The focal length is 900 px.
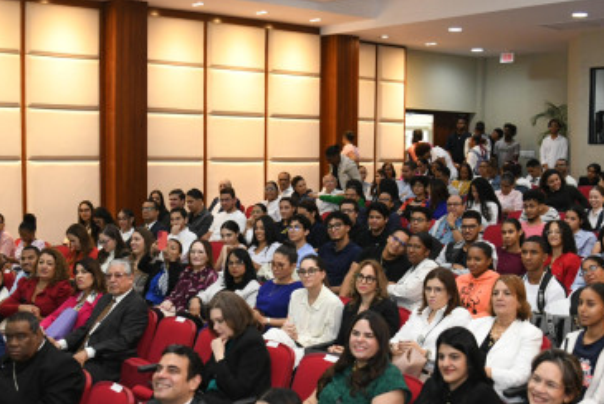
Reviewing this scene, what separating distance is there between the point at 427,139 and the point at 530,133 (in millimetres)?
1796

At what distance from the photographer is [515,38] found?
13.4m

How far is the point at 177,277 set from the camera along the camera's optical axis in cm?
717

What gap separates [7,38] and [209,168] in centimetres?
308

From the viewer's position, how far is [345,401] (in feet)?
12.6

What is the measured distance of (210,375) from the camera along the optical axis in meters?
4.74

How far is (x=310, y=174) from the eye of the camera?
534 inches

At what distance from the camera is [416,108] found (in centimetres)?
1547

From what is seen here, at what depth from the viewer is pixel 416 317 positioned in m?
5.04

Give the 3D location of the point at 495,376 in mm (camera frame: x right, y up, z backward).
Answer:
(934, -842, -4285)

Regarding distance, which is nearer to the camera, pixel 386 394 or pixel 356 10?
pixel 386 394

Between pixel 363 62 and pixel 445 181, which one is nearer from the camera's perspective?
pixel 445 181

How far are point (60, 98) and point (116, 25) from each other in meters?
1.13

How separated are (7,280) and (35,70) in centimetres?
382

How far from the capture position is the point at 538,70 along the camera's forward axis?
51.4 ft

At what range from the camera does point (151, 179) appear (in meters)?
11.9

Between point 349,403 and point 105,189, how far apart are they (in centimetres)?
837

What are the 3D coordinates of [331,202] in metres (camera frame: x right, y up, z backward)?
(0.36, -0.01, -10.78)

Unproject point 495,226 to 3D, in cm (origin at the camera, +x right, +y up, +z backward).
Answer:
(175, -22, -808)

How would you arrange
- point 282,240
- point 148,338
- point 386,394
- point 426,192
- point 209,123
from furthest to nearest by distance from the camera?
point 209,123 > point 426,192 > point 282,240 > point 148,338 > point 386,394

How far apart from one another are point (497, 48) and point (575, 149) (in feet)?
8.77

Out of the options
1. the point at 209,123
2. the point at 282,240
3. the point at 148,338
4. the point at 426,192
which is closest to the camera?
the point at 148,338

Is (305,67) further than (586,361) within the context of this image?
Yes
